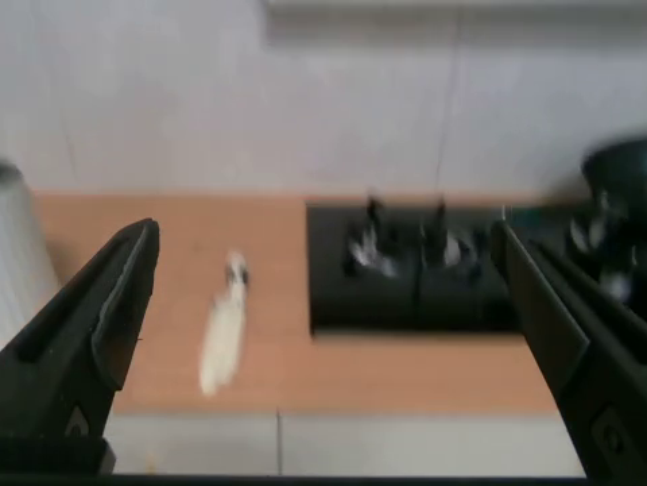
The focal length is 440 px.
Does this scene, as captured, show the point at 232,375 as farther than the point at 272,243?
No

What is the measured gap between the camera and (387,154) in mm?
963

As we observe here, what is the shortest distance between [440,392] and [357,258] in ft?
0.884

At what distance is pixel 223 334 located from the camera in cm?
51.1

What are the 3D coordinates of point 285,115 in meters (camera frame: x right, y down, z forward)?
(-0.080, -0.262, 0.907)

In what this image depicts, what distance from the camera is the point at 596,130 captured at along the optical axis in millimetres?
968

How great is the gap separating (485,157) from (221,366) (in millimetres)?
756

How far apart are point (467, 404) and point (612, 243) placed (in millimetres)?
439

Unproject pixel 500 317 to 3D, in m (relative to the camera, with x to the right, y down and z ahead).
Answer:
(0.229, 0.098, 0.590)

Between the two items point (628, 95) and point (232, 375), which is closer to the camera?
point (232, 375)

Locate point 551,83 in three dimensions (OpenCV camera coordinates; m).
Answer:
(0.457, -0.321, 0.913)

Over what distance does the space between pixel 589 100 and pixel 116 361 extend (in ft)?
3.517

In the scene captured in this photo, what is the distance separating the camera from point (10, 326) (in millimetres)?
461

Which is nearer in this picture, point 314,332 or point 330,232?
point 314,332

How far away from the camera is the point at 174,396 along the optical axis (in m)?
0.442

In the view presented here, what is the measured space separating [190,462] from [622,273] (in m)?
0.637

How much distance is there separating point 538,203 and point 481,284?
42.2 centimetres

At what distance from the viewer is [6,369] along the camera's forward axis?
7.8 cm

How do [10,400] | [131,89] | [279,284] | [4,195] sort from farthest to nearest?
1. [131,89]
2. [279,284]
3. [4,195]
4. [10,400]

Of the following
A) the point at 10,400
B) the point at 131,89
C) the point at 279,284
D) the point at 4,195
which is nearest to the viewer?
the point at 10,400

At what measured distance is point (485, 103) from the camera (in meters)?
0.923

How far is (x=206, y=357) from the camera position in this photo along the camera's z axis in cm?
48.2

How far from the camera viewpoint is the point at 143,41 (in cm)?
82.3
